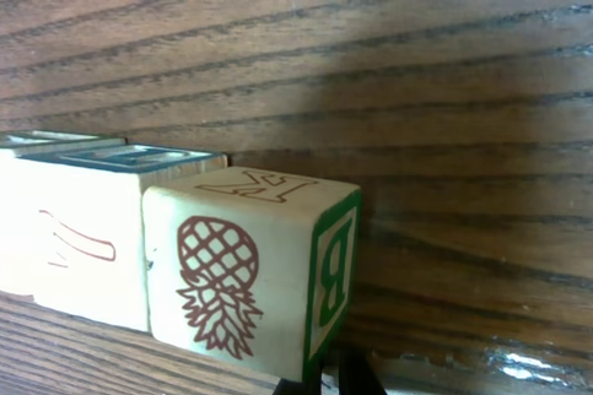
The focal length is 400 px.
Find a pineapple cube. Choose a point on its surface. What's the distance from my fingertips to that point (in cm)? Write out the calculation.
Where the fingertips would meet: at (341, 365), depth ≈ 9.5 cm
Pineapple cube: at (247, 282), depth ≈ 6.6 cm
Forward = object depth − fingertip depth = 6.6 − 9.5 = -2.9 cm
Right of the fingertips ≈ -1.5 cm
Down from the fingertips ≈ -2.4 cm
Total distance = √(forward² + right² + down²) = √((-2.9)² + (-1.5)² + (-2.4)²) = 4.1 cm
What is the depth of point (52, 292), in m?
0.077
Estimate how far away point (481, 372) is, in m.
0.087
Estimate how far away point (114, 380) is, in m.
0.125
